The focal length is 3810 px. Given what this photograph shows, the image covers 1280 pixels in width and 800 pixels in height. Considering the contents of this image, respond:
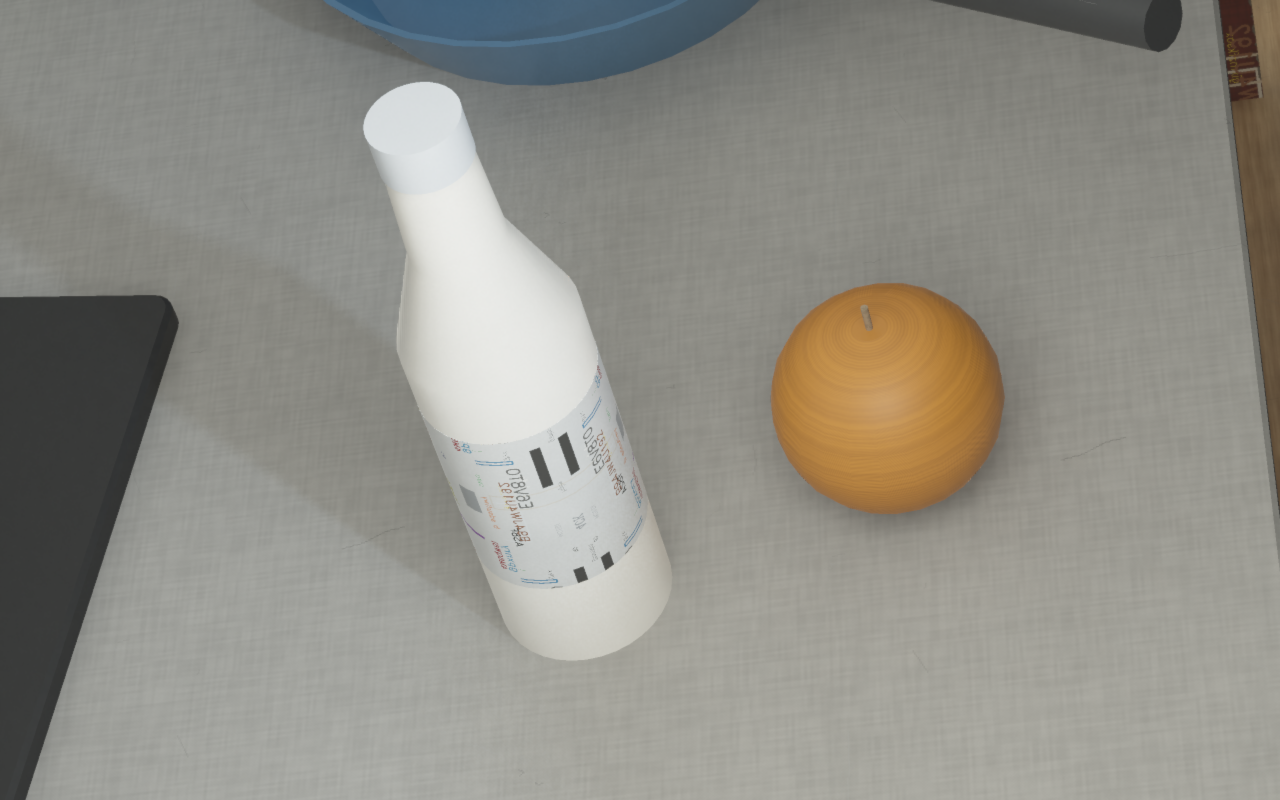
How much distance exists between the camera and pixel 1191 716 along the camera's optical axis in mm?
1210

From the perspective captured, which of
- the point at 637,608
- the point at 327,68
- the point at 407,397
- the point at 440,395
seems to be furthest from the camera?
the point at 327,68

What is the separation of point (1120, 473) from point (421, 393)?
0.814 feet

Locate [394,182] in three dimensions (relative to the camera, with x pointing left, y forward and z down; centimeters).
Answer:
(7.3, 112.9, -6.4)

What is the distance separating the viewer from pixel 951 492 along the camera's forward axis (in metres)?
1.267

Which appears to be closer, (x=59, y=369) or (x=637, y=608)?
(x=637, y=608)

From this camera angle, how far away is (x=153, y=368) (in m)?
1.395

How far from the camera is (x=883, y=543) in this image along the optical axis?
1.282 m

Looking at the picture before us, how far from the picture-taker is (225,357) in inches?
55.31

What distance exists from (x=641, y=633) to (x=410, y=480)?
11.7 centimetres

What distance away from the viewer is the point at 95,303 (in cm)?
142.1

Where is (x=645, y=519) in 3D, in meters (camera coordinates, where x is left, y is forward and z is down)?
(-0.002, 1.258, 0.039)

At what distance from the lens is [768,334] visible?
1355 mm

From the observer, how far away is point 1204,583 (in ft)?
4.077

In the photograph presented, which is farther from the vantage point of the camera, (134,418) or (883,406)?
(134,418)

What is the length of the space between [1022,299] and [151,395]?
1.048ft

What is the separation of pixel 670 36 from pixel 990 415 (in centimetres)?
25.3
